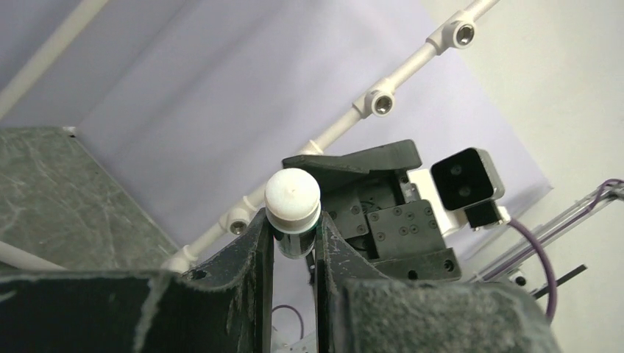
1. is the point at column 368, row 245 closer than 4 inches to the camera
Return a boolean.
false
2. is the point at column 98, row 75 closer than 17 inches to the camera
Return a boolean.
false
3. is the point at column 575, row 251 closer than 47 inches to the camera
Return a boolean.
true
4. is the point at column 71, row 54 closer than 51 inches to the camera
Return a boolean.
true
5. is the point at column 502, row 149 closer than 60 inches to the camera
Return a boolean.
true
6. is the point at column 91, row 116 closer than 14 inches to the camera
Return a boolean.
false
